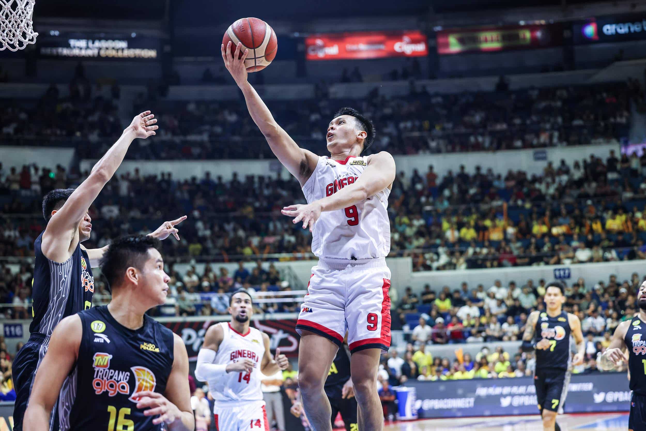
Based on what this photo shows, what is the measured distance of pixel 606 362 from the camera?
24.0 ft

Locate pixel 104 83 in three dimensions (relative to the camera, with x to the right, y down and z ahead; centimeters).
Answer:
(-1025, -617, 2972)

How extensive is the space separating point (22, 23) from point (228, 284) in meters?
14.5

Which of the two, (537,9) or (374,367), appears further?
(537,9)

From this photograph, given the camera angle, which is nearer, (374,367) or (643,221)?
(374,367)

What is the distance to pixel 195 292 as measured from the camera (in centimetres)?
2009

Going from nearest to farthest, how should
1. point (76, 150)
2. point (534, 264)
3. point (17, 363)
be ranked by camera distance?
point (17, 363) < point (534, 264) < point (76, 150)

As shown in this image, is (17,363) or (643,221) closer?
(17,363)

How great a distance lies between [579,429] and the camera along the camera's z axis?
42.5ft

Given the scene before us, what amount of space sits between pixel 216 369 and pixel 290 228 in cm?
1671

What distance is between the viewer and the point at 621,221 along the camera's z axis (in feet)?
74.7

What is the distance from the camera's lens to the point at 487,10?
31.5m

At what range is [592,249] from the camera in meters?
21.9

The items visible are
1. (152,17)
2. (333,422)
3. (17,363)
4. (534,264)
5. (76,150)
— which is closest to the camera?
(17,363)

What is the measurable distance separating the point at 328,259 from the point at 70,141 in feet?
77.8

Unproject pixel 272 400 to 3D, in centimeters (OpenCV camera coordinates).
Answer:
(-113, 411, 1412)

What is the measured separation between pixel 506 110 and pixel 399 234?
9787mm

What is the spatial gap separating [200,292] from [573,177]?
1556 centimetres

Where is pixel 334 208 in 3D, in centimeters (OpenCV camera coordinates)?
(9, -5, 465)

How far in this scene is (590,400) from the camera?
15.5m

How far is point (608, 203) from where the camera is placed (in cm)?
2364

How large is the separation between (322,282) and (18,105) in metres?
26.2

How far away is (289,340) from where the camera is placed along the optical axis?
707 inches
